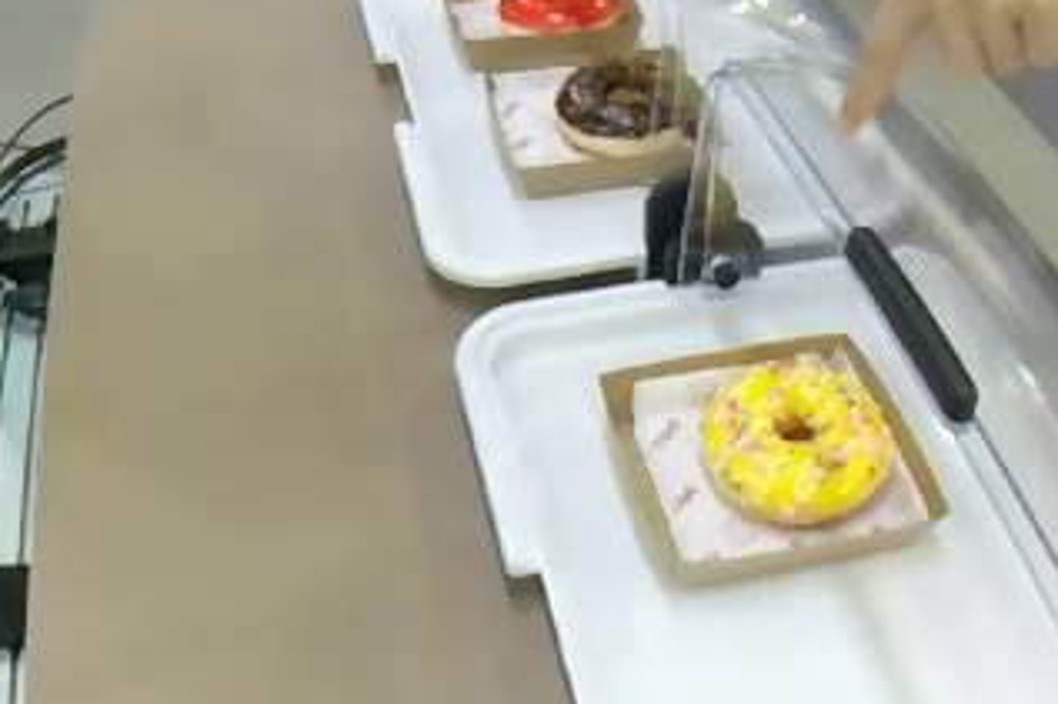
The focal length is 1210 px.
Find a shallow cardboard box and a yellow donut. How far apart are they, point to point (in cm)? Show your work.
Shallow cardboard box: pixel (615, 385), depth ≈ 61.8 cm
Yellow donut: pixel (796, 435), depth ≈ 59.8 cm
Offset across the image ≈ 9.5 cm
Depth offset = 61.8 - 59.8 = 2.0 cm
Total distance = √(offset across the image² + depth offset²) = √(9.5² + 2.0²) = 9.7 cm
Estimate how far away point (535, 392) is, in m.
0.65
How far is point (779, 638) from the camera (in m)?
0.54
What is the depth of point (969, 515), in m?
0.57
